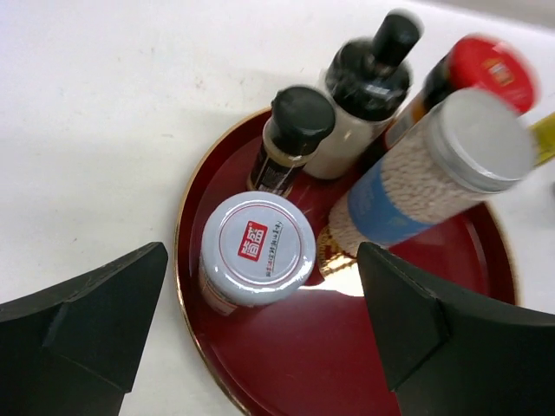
Work out how far the gripper fingertips are from the red tray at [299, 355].

14.2 cm

aligned with the white-lidded jar at [258, 244] within 1 cm?

No

Lateral offset direction of the white-capped jar at [469, 151] relative to the TCP: left or right?

Right

Is the tool tip left of the black-capped bottle at [367, 78]?

Yes

